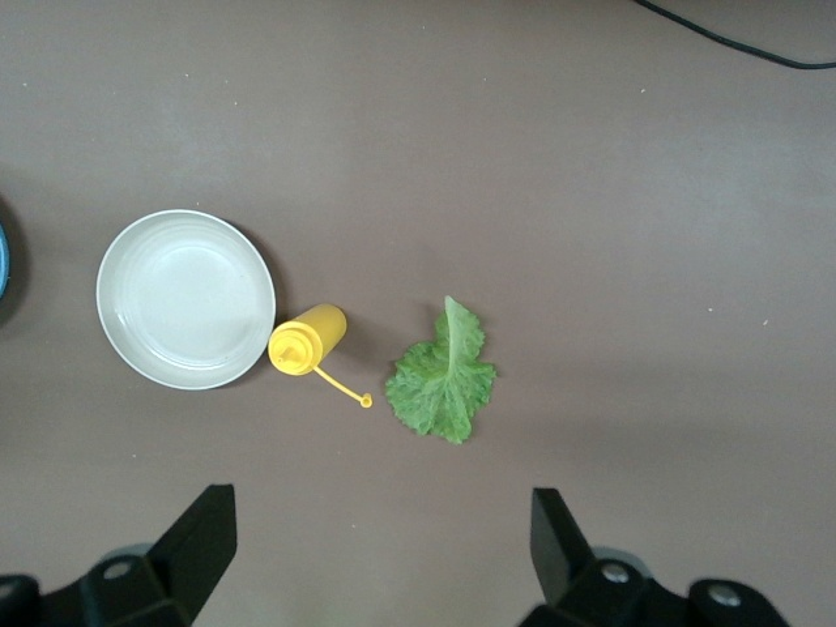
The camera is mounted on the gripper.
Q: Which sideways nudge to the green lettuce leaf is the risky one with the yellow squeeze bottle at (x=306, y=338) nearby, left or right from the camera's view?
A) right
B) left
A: B
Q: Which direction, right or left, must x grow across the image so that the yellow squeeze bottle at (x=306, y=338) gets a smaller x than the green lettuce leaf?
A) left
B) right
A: B
